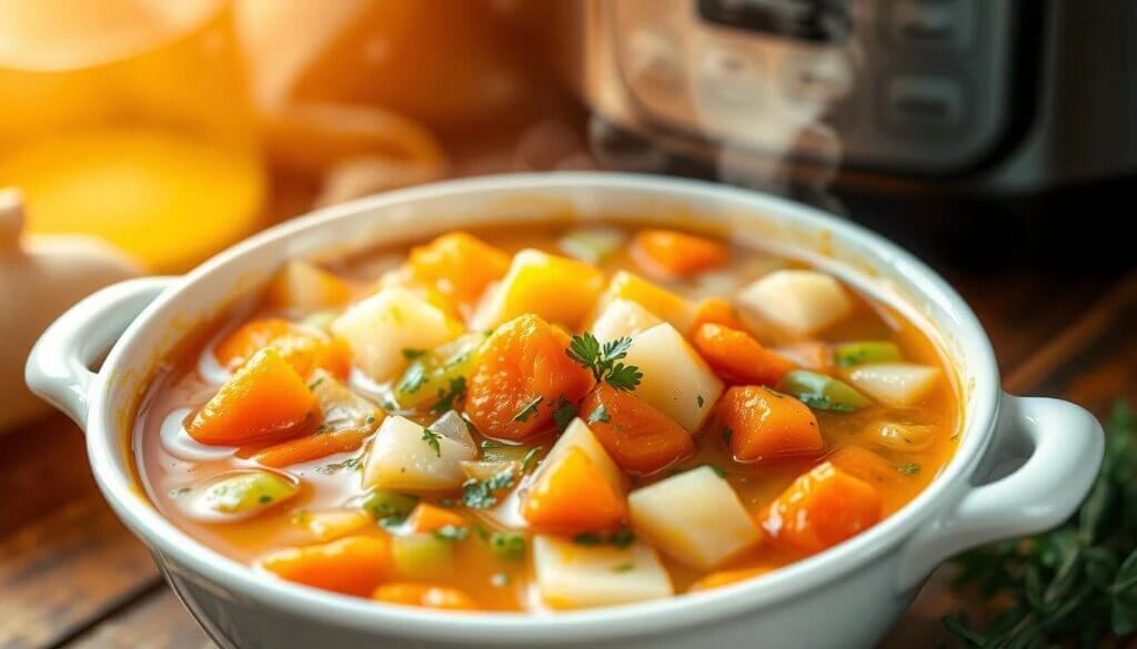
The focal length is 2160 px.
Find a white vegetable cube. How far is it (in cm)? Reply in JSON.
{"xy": [597, 574], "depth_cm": 41.3}
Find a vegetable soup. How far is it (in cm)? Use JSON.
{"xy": [542, 422], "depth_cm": 45.7}
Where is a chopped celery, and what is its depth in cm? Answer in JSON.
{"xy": [247, 493], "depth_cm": 44.2}
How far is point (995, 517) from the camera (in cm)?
41.1
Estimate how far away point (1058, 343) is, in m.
0.61
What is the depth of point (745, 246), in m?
0.55
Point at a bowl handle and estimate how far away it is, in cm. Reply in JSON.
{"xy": [1017, 490], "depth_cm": 41.2}
